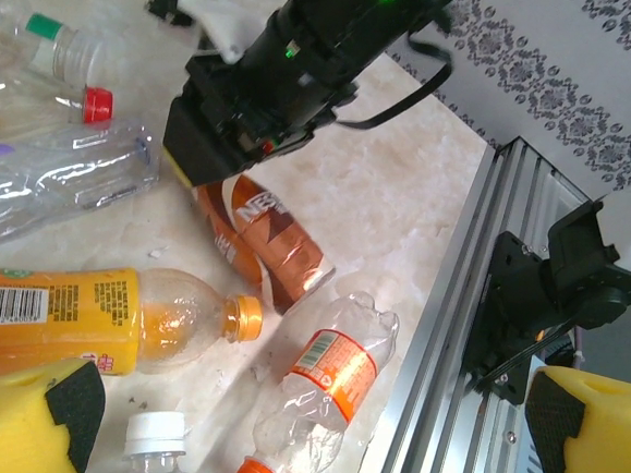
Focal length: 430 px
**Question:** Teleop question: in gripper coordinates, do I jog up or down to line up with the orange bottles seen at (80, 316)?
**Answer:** down

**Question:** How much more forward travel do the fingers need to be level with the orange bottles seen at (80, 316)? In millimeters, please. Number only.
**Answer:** 107

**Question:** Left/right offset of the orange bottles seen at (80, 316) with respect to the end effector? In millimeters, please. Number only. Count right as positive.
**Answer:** -120

